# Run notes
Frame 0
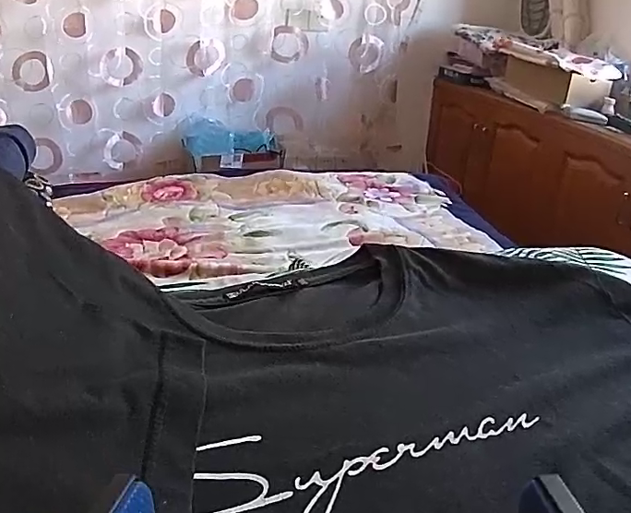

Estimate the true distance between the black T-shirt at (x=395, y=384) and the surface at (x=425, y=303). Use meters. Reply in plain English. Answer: ~0.096 metres
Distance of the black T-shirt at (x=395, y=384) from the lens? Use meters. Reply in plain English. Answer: That's 0.299 metres.
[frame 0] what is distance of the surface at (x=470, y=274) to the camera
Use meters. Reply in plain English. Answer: It's about 0.411 metres away.
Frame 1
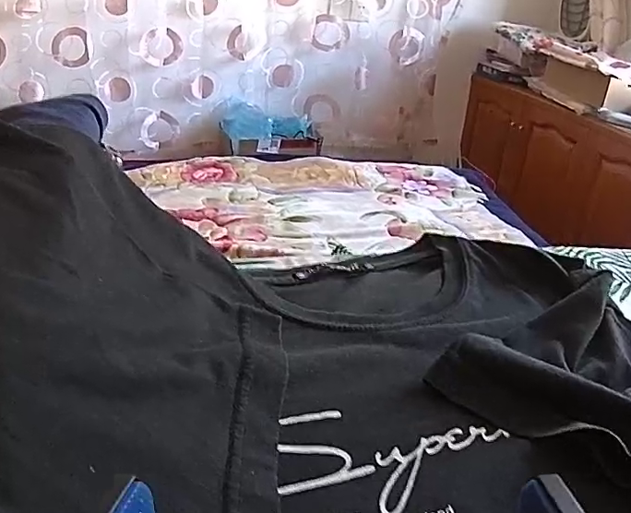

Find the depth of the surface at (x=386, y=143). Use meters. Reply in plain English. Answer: Approximately 2.193 metres.
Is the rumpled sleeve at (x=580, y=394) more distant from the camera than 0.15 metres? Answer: yes
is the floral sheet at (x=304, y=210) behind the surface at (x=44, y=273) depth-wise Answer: yes
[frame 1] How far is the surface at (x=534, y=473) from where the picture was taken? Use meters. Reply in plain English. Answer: Estimated at 0.240 metres.
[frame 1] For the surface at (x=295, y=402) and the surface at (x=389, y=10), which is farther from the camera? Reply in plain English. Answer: The surface at (x=389, y=10) is the more distant one.
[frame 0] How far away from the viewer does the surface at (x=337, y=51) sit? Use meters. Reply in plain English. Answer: It's roughly 2.036 metres from the lens.
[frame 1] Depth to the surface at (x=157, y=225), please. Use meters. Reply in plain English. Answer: Close to 0.301 metres.
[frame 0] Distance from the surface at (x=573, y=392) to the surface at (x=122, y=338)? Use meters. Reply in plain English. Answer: Roughly 0.250 metres.
